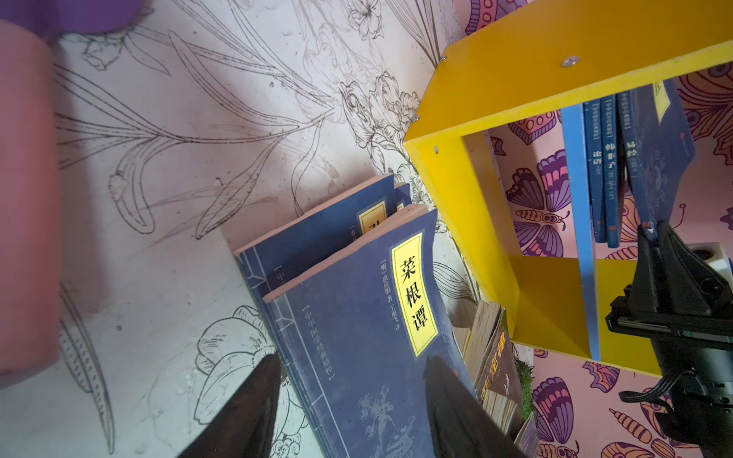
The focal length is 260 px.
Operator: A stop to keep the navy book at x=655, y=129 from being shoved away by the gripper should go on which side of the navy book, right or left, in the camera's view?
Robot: right
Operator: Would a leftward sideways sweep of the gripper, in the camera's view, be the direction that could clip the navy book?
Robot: no
